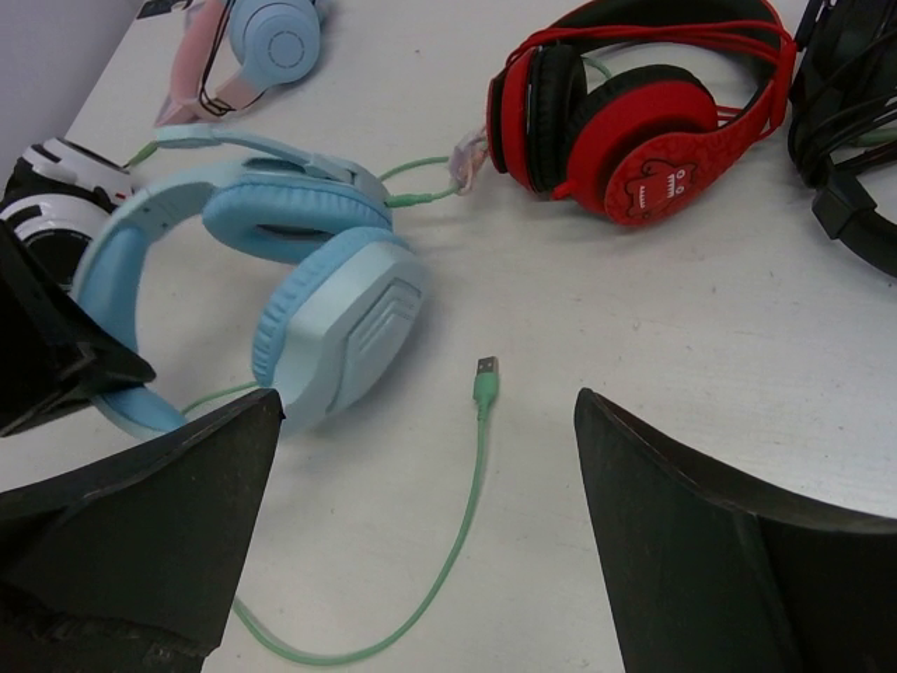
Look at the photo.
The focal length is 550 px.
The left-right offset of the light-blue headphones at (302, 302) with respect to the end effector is 6.7 cm left.
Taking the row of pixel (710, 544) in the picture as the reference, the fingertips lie above it.
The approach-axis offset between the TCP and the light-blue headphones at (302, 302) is 10.5 cm.
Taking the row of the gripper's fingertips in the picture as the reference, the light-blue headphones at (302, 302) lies above it.
